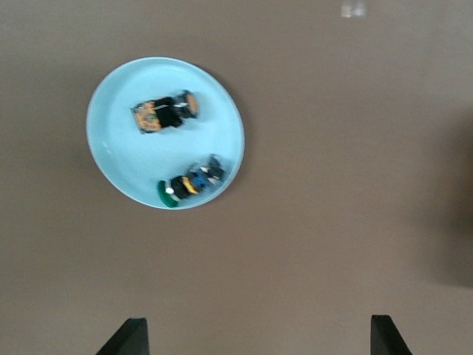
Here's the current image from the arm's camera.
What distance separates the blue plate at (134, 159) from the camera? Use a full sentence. The estimated depth of the blue plate from the camera is 47.4 centimeters.
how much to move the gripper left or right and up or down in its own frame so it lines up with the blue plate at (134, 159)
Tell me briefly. Shift 18.1 centimeters to the left and 6.2 centimeters up.
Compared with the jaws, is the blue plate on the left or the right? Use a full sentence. Aligning the TCP with the blue plate requires a shift to the left.
